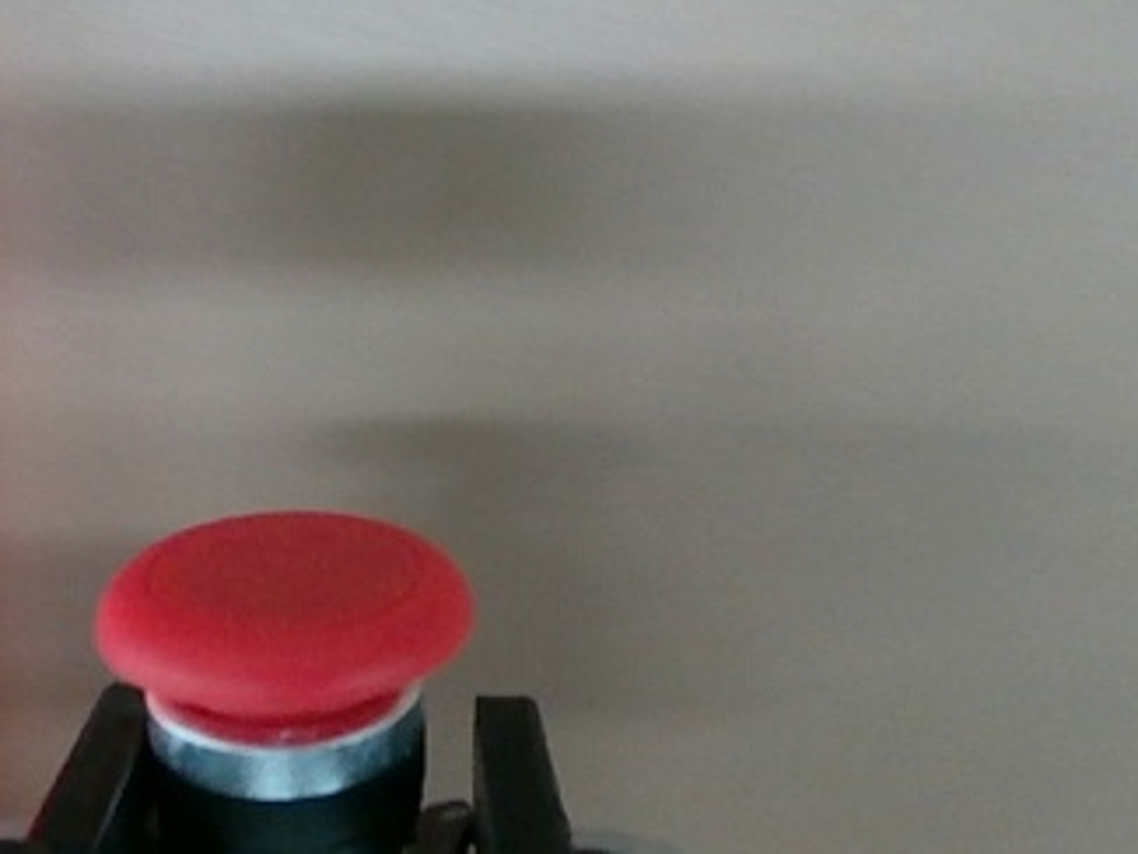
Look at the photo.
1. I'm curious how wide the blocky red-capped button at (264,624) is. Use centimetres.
About 4 centimetres.
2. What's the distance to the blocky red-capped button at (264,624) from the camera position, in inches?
Approximately 5 inches.
